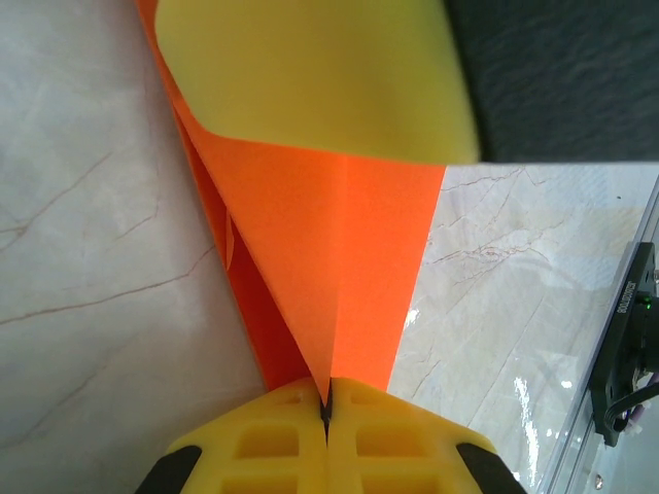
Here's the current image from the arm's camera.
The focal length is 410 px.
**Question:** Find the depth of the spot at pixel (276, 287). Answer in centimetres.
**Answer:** 8.2 cm.

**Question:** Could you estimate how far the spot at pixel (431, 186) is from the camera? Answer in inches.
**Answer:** Estimated at 4.8 in.

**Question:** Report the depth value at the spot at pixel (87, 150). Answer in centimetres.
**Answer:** Maybe 6.2 cm.

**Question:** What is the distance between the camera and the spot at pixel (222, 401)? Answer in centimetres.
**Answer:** Estimated at 8.0 cm.

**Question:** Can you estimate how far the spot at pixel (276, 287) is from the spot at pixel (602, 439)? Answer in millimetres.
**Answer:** Looks like 351 mm.

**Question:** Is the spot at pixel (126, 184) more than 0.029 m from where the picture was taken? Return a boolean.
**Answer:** true

